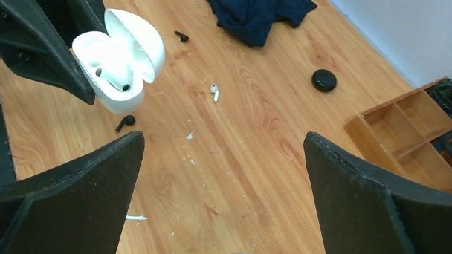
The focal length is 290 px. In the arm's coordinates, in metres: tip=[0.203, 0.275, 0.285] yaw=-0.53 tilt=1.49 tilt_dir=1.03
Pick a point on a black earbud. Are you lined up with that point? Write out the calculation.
Black earbud: pixel (128, 121)
Going straight down, the gripper lands at: (183, 239)
Gap right in the picture ≈ -0.099 m
Gap up in the picture ≈ 0.157 m
Picture right, in the arm's axes = (cos(yaw), sin(yaw)) = (cos(-0.53), sin(-0.53)) = (0.863, -0.506)
Picture up, in the arm's axes = (-sin(yaw), cos(yaw)) = (0.506, 0.863)
Move = gap right × picture right + gap up × picture up = -0.099 × (0.863, -0.506) + 0.157 × (0.506, 0.863) = (-0.006, 0.186) m
Goal = tip + move = (0.203, 0.275) + (-0.006, 0.186) = (0.197, 0.461) m
Length of the move = √((-0.006)² + 0.186²) = 0.186 m
Lined up (within 0.02 m)? 0.186 ≥ 0.02, so no
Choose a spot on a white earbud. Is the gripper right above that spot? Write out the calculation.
White earbud: pixel (213, 88)
Going straight down, the gripper lands at: (183, 239)
Gap right in the picture ≈ 0.027 m
Gap up in the picture ≈ 0.242 m
Picture right, in the arm's axes = (cos(yaw), sin(yaw)) = (cos(-0.53), sin(-0.53)) = (0.863, -0.506)
Picture up, in the arm's axes = (-sin(yaw), cos(yaw)) = (0.506, 0.863)
Move = gap right × picture right + gap up × picture up = 0.027 × (0.863, -0.506) + 0.242 × (0.506, 0.863) = (0.146, 0.195) m
Goal = tip + move = (0.203, 0.275) + (0.146, 0.195) = (0.349, 0.470) m
Length of the move = √(0.146² + 0.195²) = 0.244 m
Lined up (within 0.02 m)? 0.244 ≥ 0.02, so no
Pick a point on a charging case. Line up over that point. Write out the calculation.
Charging case: pixel (132, 40)
Going straight down, the gripper lands at: (183, 239)
Gap right in the picture ≈ -0.052 m
Gap up in the picture ≈ 0.041 m
Picture right, in the arm's axes = (cos(yaw), sin(yaw)) = (cos(-0.53), sin(-0.53)) = (0.863, -0.506)
Picture up, in the arm's axes = (-sin(yaw), cos(yaw)) = (0.506, 0.863)
Move = gap right × picture right + gap up × picture up = -0.052 × (0.863, -0.506) + 0.041 × (0.506, 0.863) = (-0.024, 0.062) m
Goal = tip + move = (0.203, 0.275) + (-0.024, 0.062) = (0.179, 0.337) m
Length of the move = √((-0.024)² + 0.062²) = 0.066 m
Lined up before moving (within 0.02 m)? 0.066 ≥ 0.02, so no
